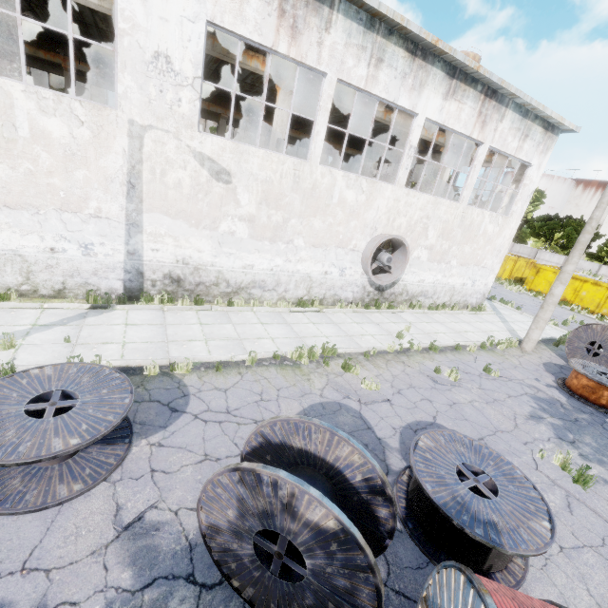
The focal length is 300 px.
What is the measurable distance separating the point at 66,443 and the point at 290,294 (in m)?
9.11

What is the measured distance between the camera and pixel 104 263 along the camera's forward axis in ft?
30.1

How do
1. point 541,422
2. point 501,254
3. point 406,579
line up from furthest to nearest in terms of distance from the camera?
point 501,254 → point 541,422 → point 406,579

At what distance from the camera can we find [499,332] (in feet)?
49.1

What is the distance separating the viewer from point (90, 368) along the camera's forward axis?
5.32 m

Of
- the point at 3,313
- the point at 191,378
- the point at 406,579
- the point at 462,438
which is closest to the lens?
the point at 406,579

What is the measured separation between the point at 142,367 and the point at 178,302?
3919mm

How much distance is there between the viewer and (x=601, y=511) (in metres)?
5.82

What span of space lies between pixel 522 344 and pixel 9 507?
54.5ft

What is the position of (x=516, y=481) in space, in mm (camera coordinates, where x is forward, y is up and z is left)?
(4934, -2875, -3446)

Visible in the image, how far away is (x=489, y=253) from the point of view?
16750 mm

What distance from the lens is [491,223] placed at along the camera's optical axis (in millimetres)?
15836

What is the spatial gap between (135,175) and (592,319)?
30334 mm

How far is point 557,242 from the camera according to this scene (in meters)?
35.5

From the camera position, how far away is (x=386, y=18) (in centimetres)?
947

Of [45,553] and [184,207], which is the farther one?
[184,207]

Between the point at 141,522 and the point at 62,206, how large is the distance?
8202 millimetres

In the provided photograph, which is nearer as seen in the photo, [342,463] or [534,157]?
[342,463]

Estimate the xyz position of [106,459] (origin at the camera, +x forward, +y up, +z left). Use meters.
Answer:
(4.71, -2.40, 3.05)

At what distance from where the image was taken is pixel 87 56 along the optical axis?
19172mm

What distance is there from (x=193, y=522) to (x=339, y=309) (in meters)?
9.67

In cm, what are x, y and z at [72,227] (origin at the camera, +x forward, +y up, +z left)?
(850, 214, 647)

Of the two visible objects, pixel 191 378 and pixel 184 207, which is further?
pixel 184 207
